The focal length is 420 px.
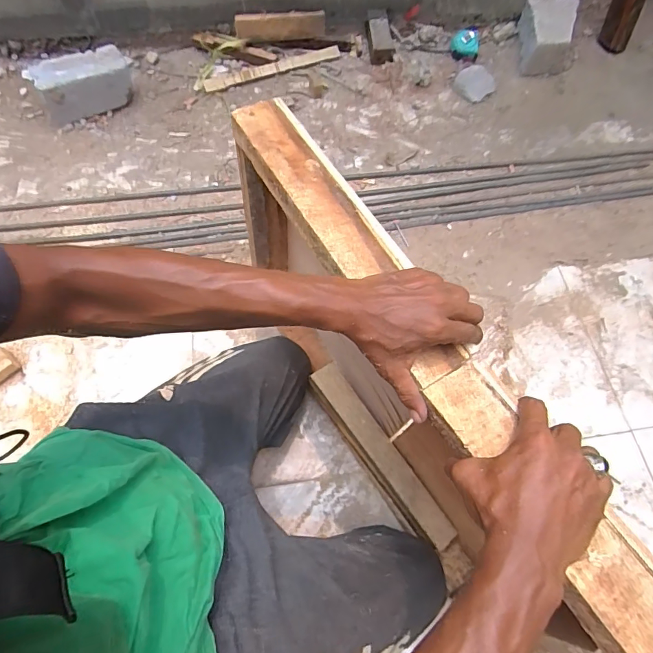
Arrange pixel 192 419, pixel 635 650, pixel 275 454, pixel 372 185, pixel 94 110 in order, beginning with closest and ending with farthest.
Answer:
pixel 635 650, pixel 192 419, pixel 275 454, pixel 372 185, pixel 94 110

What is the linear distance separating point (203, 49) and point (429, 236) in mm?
901

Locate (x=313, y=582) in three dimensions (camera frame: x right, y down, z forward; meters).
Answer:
(-0.015, 0.300, 0.488)

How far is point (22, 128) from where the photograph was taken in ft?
3.613

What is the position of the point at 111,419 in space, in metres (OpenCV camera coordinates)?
(-0.251, 0.108, 0.485)

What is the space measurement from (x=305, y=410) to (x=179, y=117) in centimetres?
89.5

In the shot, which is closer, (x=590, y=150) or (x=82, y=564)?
(x=82, y=564)

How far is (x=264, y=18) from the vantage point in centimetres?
117.4

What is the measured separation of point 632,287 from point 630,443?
1.159 ft

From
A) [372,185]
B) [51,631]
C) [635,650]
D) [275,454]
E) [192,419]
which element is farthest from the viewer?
[372,185]

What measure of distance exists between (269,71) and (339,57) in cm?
21.9

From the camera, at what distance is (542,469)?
30.6 centimetres

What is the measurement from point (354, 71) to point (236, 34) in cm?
37.7

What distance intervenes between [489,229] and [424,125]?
380mm

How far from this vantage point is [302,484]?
2.392ft

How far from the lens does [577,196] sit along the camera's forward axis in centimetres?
101.4

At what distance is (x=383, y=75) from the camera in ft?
3.968

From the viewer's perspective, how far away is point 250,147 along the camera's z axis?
1.657 ft

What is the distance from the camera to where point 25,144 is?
3.520ft

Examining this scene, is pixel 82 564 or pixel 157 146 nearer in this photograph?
pixel 82 564

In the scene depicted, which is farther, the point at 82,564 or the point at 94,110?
the point at 94,110

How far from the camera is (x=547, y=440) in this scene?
31.7 centimetres

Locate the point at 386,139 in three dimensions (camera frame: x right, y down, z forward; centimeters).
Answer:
(15.8, -49.3, 109.7)
